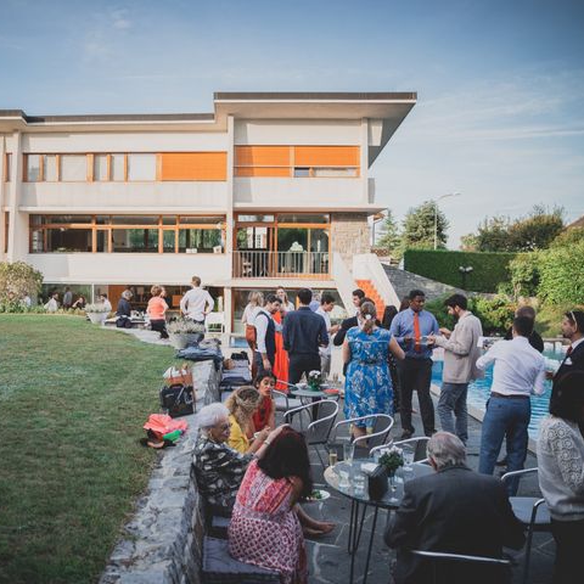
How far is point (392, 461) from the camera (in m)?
3.463
